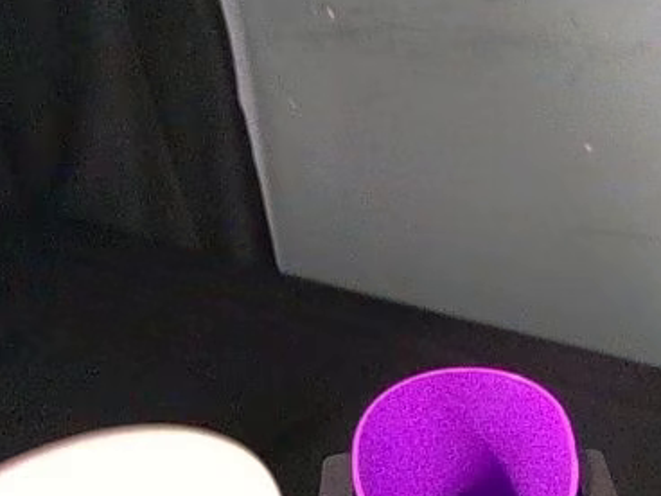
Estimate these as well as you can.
The depth of the cup near (466, 495) is 17.6 cm.
Between the cup near (466, 495) and point (424, 36), the distance is 64.7 cm.
Point (652, 288) lies at roughly 68.5 cm from the camera.
From point (54, 159) to point (164, 6) it is 22.4 cm.
Point (164, 6) is at a depth of 87.0 cm.
From the lens, point (559, 345) is about 42.7 cm away.
